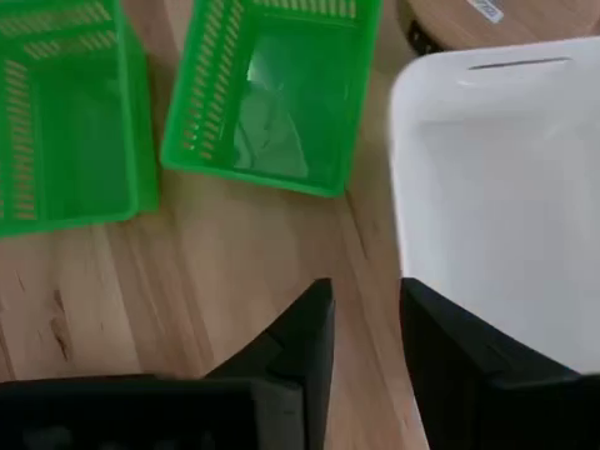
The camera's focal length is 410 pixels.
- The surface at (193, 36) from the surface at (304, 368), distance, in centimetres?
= 24
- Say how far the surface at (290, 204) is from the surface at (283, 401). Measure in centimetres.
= 26
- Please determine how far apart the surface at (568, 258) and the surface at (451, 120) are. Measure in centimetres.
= 12
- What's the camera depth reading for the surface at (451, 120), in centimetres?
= 27
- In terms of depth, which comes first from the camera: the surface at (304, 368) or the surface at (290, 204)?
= surface at (304, 368)
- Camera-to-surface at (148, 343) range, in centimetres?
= 30
